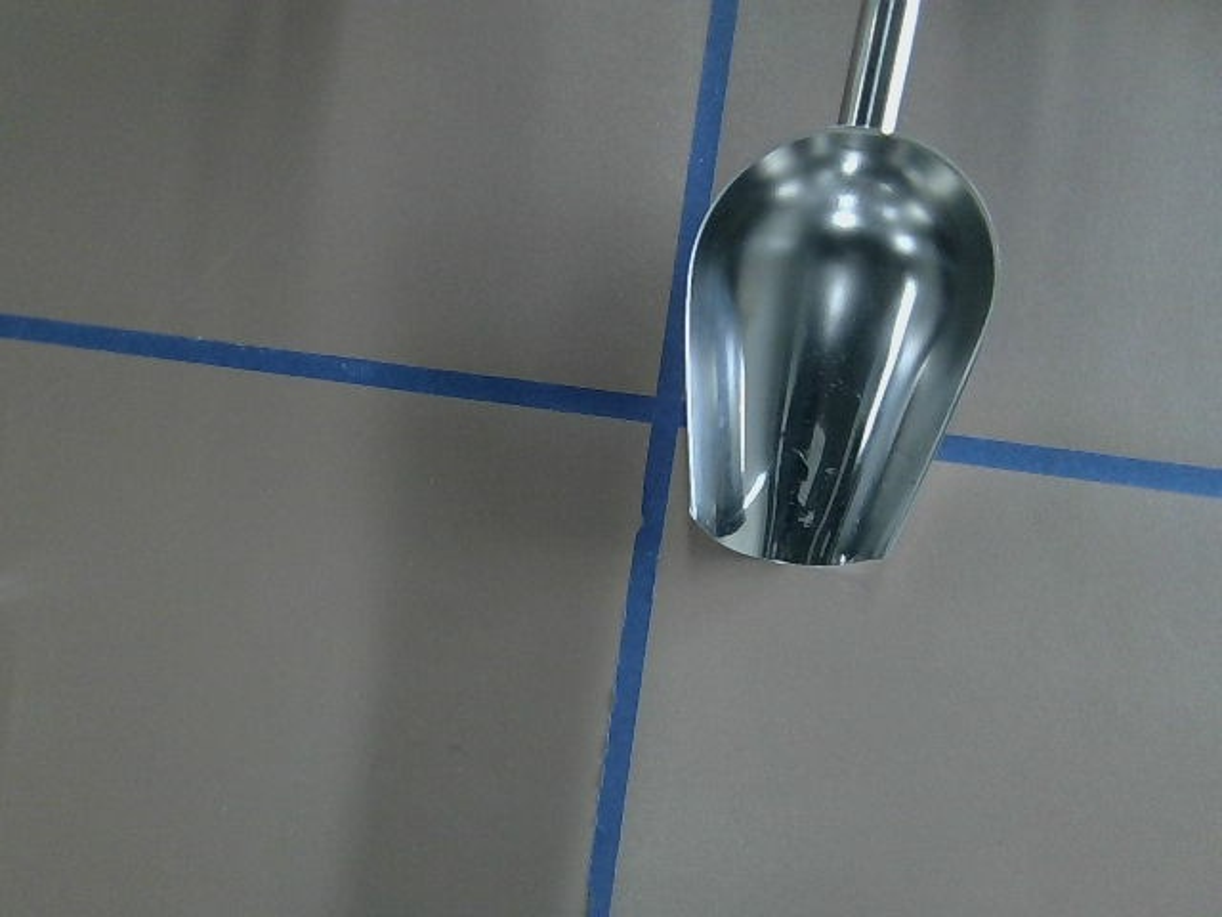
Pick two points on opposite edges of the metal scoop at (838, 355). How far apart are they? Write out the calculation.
Real span ≈ 16.0 cm
Opposite edges: (831, 565), (848, 78)
Apparent span = √((848 - 831)² + (565 - 78)²) = 487 px
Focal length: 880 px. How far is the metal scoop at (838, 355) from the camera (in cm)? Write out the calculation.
Distance = focal length × real span / apparent span = 880 × 16.0 / 487 = 28.9 cm
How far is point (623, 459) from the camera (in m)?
0.332
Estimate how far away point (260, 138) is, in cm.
34.9
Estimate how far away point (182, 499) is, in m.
0.352
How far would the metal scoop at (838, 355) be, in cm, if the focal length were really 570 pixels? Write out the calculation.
Distance = focal length × real span / apparent span = 570 × 16.0 / 487 = 18.7 cm
